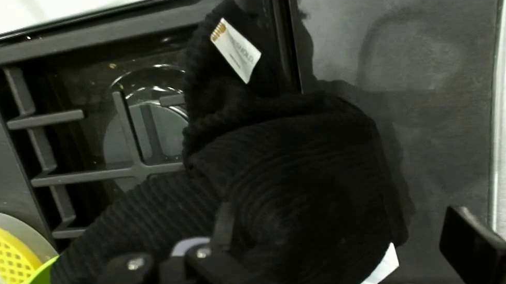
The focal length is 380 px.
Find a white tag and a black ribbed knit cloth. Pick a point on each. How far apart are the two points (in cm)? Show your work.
White tag: at (242, 55), depth ≈ 27.8 cm
Black ribbed knit cloth: at (283, 156), depth ≈ 25.0 cm
Difference in the image plane ≈ 8.1 cm
Depth difference = 27.8 - 25.0 = 2.8 cm
Straight-line distance = √(difference in the image plane² + depth difference²) = √(8.1² + 2.8²) = 8.6 cm
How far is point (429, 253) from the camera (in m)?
0.440
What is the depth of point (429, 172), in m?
0.405
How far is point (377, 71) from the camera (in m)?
0.377
